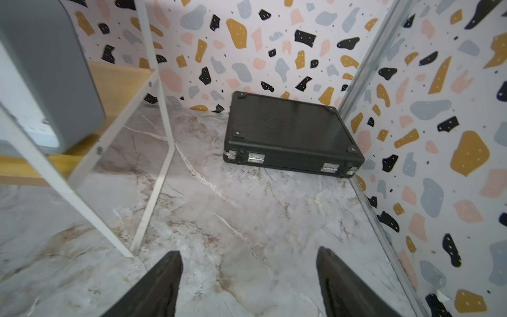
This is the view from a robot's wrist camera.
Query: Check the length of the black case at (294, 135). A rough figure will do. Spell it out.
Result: Twenty-nine centimetres.
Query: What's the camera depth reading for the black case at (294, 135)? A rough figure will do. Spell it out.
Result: Thirty-nine centimetres.
